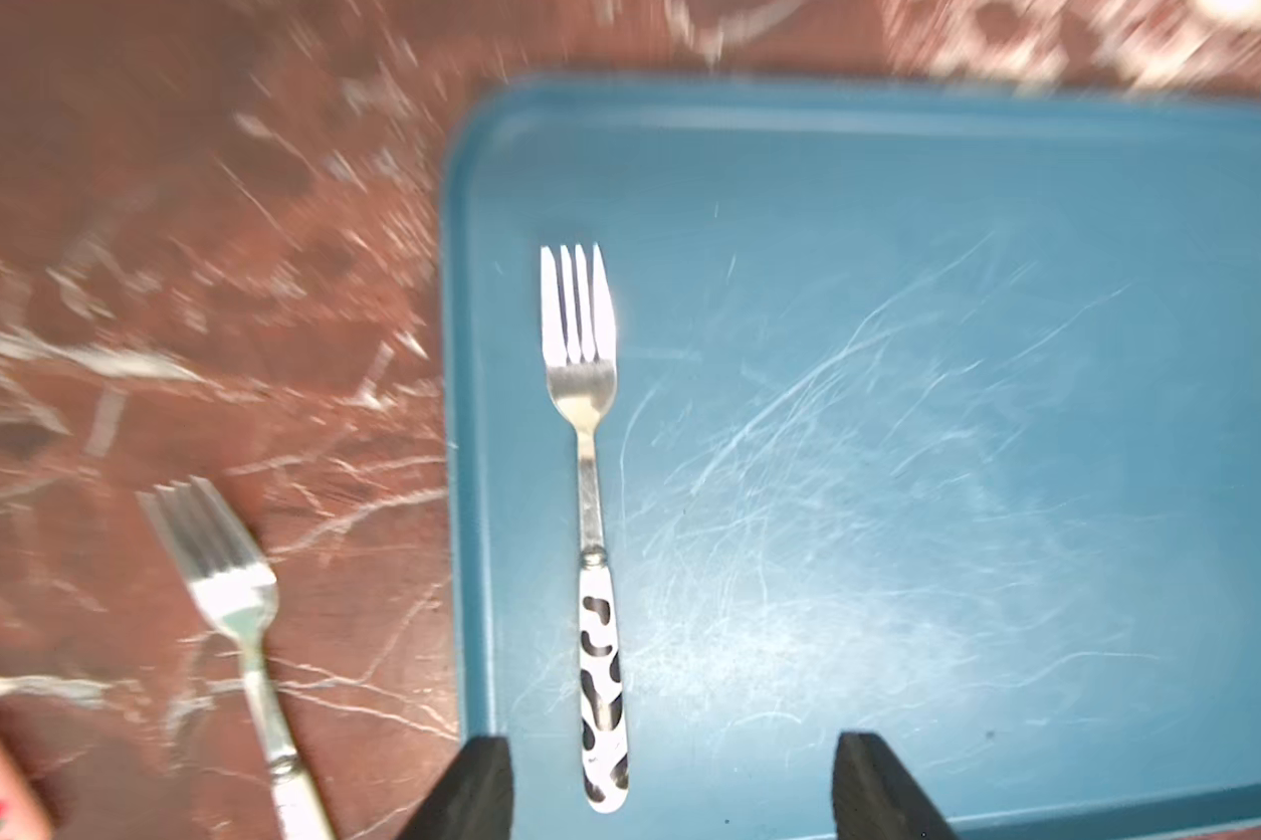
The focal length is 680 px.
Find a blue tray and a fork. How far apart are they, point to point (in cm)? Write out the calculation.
Blue tray: pixel (1010, 429), depth ≈ 25.4 cm
Fork: pixel (575, 295), depth ≈ 22.2 cm
Gap in the image plane ≈ 16.5 cm
Depth gap = 25.4 - 22.2 = 3.2 cm
Distance = √(gap in the image plane² + depth gap²) = √(16.5² + 3.2²) = 16.8 cm
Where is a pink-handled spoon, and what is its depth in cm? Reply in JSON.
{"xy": [5, 815], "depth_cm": 21.0}
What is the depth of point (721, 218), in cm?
23.2
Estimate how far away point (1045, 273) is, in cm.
25.1
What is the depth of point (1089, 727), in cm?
27.4
